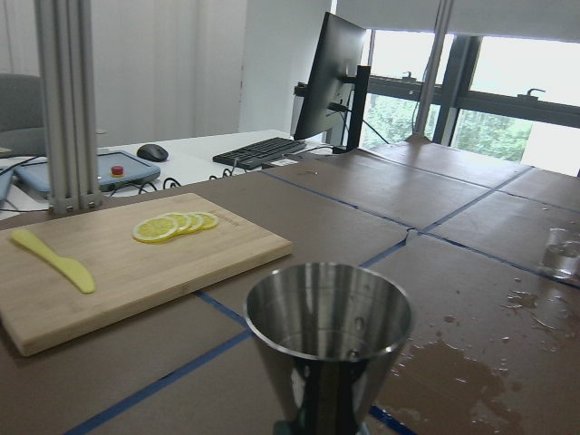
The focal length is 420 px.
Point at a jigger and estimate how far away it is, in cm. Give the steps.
Location: (324, 378)
Endpoints: (258, 348), (400, 348)
Apparent span = 400 - 258 = 142 px
Actual span ~ 5.7 cm
Depth = focal length * actual span / apparent span = 420 * 5.7 / 142 = 16.9 cm
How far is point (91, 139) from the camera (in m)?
0.61
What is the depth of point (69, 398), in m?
0.32
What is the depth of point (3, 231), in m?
0.52
